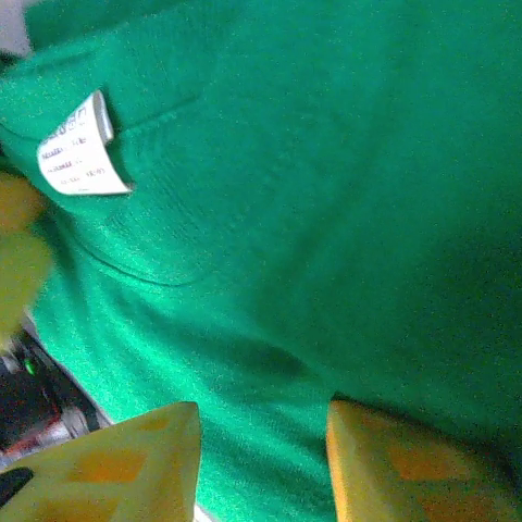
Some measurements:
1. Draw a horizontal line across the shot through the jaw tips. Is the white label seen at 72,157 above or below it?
above
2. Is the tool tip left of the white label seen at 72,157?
nope
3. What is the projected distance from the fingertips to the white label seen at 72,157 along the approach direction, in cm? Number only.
2.9
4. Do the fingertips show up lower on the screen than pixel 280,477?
nope
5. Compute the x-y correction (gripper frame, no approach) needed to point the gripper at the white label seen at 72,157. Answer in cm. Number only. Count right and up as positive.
(-4.4, 5.2)
